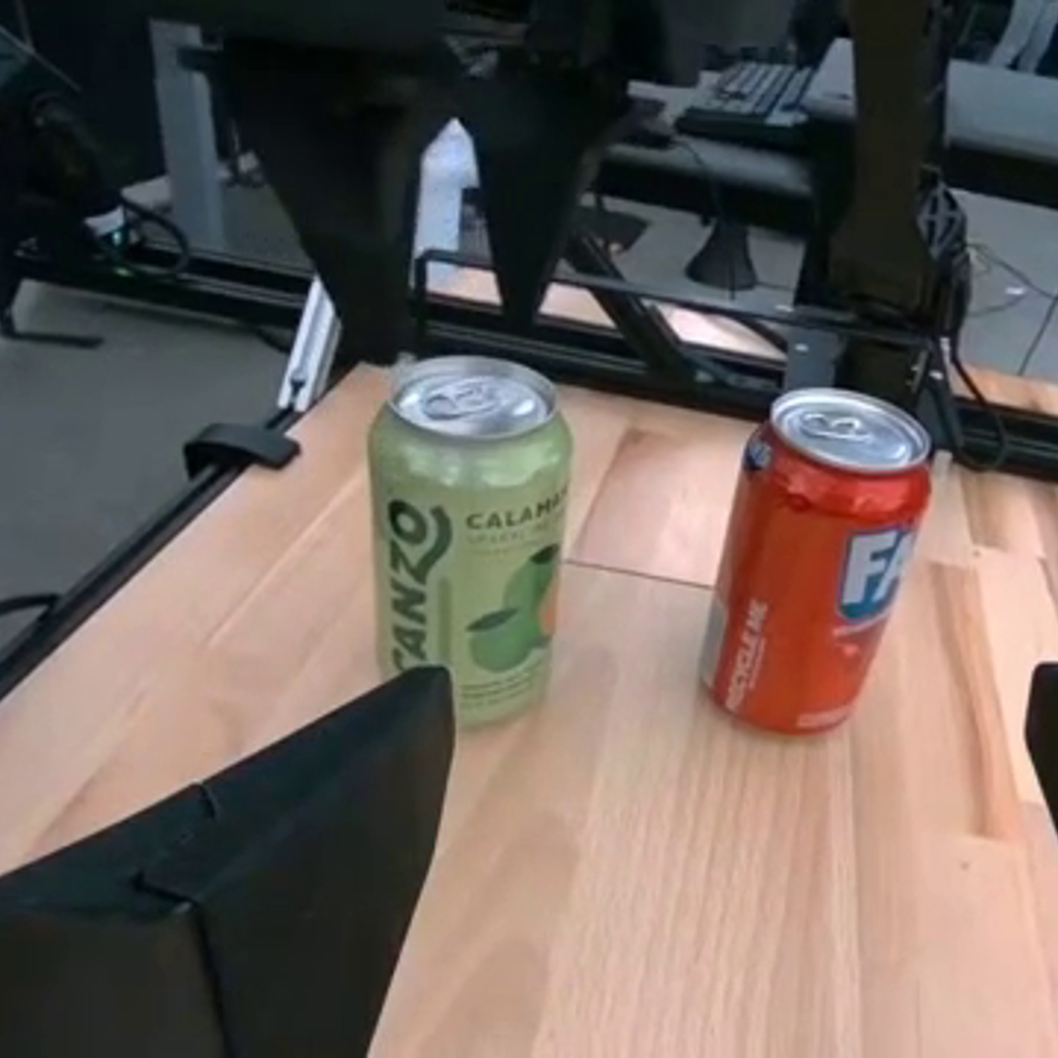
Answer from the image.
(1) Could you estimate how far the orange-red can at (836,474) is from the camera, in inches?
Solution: 11.9 in.
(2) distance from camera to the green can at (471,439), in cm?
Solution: 29.0 cm.
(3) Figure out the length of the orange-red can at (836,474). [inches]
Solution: 5.0 in.
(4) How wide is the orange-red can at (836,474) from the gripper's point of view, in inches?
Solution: 2.4 in.
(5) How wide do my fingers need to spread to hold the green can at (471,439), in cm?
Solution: 6.1 cm.
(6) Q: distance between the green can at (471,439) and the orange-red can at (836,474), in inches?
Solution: 4.5 in.
